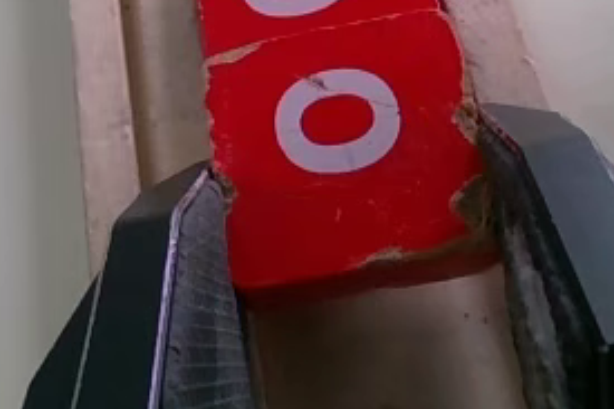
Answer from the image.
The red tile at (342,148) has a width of 0.028 m.
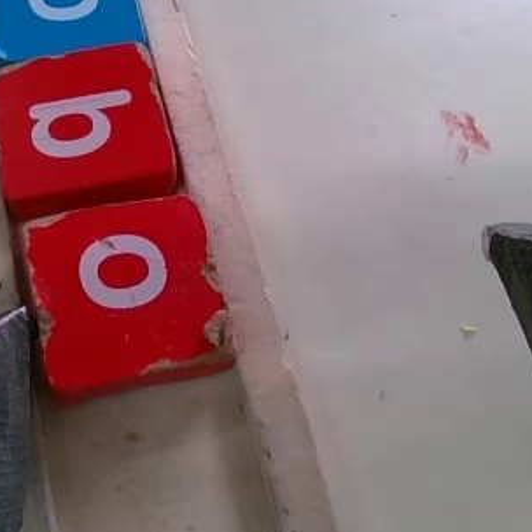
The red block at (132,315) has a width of 0.028 m.
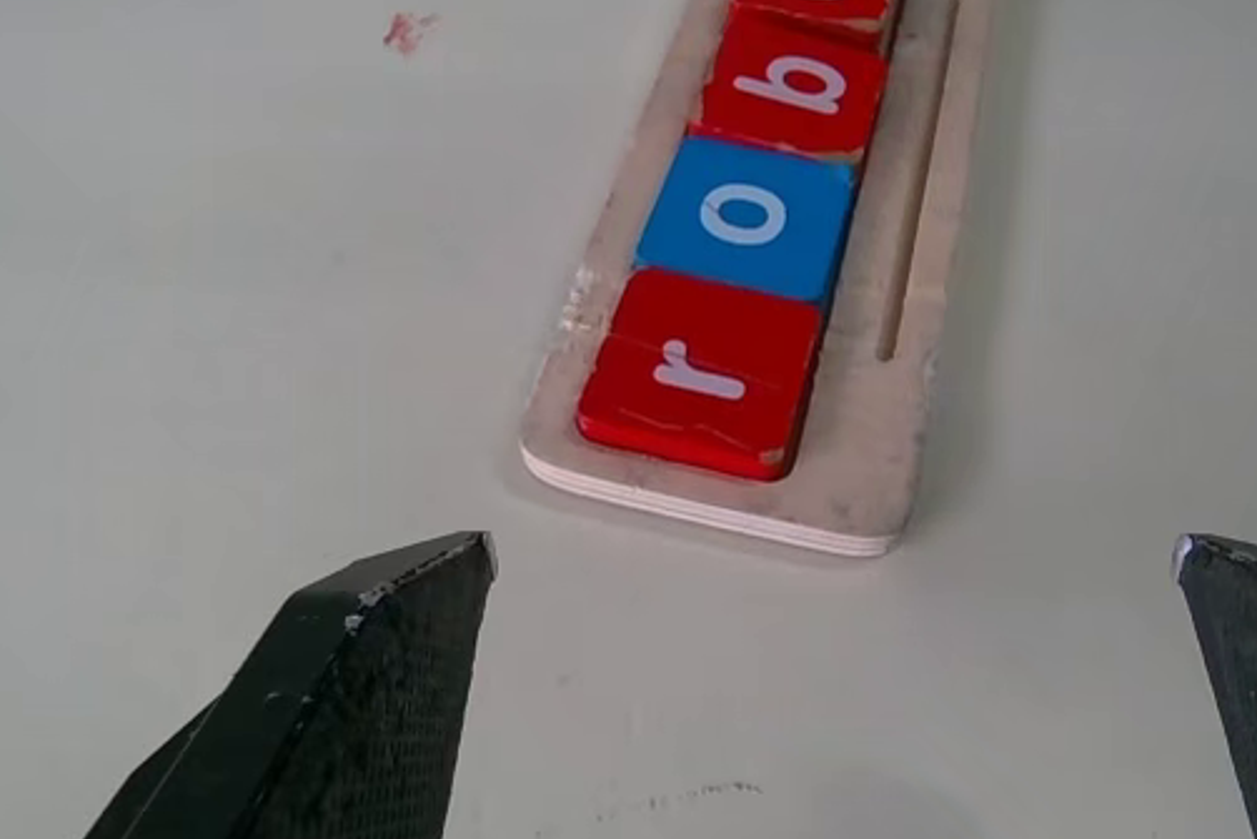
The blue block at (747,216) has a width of 0.030 m.
